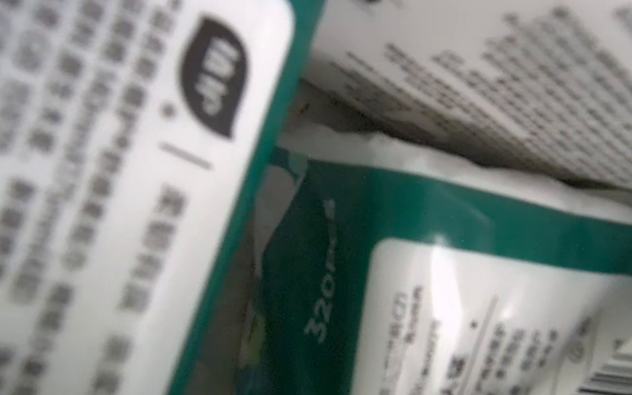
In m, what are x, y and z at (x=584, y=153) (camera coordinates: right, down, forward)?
(0.042, -0.006, 0.080)

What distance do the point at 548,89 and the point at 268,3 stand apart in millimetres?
37

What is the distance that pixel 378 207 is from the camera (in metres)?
0.076

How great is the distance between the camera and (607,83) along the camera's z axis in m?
0.060

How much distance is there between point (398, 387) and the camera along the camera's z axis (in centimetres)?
7.6

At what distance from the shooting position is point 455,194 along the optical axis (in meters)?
0.077

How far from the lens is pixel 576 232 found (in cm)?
8.6

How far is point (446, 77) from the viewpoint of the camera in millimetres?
71

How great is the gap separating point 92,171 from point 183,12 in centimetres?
1.6

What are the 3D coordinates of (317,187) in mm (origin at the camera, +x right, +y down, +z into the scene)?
(0, -1, 87)

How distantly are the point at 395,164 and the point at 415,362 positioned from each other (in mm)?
28

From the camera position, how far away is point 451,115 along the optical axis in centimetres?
8.1

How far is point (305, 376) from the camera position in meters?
0.084

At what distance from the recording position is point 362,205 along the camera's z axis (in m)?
0.078

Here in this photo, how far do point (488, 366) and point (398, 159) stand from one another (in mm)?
36

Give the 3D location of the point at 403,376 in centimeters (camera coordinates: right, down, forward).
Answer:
(1.3, 2.5, 7.6)

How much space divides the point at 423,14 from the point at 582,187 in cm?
5.1
